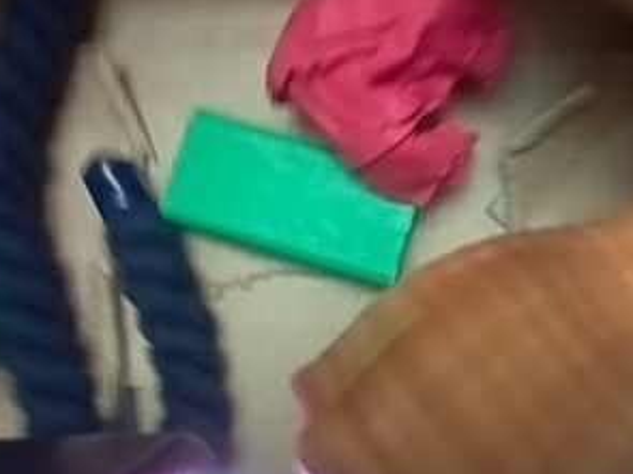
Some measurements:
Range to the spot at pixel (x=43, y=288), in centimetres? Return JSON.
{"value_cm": 17.7}
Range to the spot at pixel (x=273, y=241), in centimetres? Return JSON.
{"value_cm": 17.7}
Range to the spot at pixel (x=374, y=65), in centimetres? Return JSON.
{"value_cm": 14.7}
